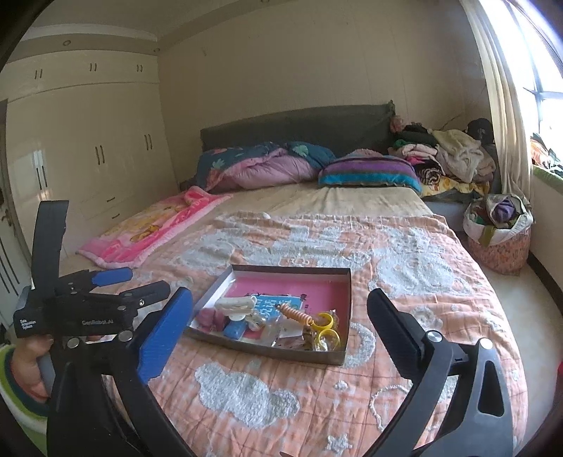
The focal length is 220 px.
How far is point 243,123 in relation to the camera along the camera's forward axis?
7.147ft

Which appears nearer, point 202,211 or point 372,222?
point 372,222

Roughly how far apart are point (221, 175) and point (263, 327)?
1261mm

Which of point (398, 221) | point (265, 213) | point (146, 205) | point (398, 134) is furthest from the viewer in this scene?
point (146, 205)

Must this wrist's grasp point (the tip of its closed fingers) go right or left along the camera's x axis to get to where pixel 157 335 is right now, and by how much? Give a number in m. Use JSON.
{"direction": "left", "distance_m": 0.053}

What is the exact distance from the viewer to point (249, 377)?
0.946 feet

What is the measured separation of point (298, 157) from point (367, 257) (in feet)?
3.373

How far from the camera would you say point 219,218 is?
100.5 cm

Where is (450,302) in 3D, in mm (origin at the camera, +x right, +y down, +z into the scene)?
(352, 149, 326)

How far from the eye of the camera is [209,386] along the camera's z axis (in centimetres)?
27.3

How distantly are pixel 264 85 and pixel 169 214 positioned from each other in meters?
1.859

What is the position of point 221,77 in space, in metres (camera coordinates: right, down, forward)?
(-0.728, -1.897, 2.116)

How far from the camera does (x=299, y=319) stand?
0.334 meters

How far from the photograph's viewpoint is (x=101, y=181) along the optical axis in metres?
1.736

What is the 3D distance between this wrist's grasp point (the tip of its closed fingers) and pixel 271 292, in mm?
368

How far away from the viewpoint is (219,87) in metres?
2.180

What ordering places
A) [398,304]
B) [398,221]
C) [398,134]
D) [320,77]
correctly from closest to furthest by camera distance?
[398,304] < [398,221] < [398,134] < [320,77]

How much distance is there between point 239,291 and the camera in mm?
499

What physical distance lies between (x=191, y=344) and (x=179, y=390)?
0.339ft

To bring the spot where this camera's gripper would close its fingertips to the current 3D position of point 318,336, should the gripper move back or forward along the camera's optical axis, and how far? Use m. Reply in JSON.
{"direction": "forward", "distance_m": 0.179}

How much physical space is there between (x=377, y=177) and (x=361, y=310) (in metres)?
0.981

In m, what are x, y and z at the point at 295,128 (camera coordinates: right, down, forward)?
(0.157, -1.028, 2.016)

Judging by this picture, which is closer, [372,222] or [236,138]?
[372,222]

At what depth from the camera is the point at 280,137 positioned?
2.081m

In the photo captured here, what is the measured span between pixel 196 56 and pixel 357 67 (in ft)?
6.777

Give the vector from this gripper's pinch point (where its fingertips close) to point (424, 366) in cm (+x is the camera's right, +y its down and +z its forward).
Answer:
(5.1, 1.3, -7.6)

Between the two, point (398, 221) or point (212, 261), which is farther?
point (398, 221)
